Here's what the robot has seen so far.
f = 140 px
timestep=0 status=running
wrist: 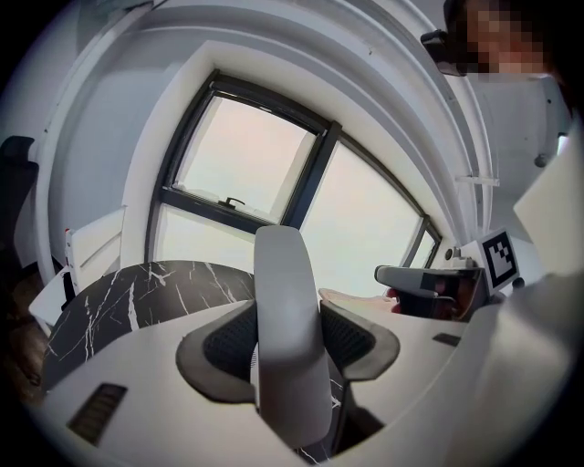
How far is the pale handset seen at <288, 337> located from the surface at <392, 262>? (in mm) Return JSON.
{"value_mm": 1841}
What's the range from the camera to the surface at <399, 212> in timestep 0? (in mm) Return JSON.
{"value_mm": 1263}
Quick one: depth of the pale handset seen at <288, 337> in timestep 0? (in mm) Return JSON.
{"value_mm": 83}
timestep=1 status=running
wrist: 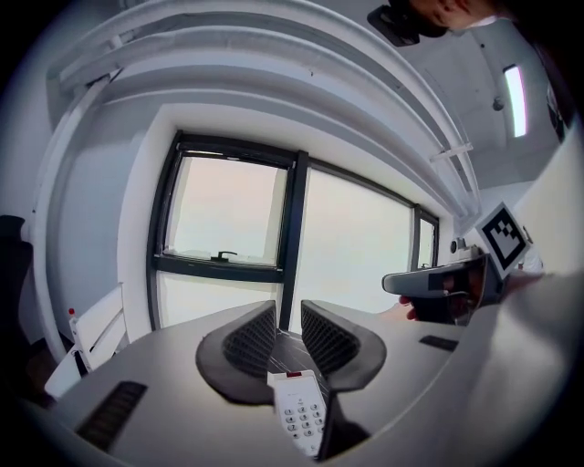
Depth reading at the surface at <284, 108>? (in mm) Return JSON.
{"value_mm": 635}
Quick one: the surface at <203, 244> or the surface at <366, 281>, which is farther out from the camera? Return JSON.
{"value": "surface at <366, 281>"}
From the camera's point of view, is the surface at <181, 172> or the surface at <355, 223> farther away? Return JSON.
{"value": "surface at <355, 223>"}
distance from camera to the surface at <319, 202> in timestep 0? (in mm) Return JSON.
{"value_mm": 1007}
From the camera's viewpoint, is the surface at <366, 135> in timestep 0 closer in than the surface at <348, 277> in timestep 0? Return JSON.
{"value": true}
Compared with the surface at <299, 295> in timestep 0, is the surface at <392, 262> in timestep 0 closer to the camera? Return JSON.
{"value": false}
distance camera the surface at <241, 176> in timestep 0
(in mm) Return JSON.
{"value_mm": 839}
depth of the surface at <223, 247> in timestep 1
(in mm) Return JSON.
{"value_mm": 860}
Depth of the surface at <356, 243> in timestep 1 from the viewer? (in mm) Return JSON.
{"value_mm": 1144}
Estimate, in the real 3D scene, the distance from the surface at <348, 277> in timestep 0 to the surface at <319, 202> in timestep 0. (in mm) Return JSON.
{"value_mm": 796}
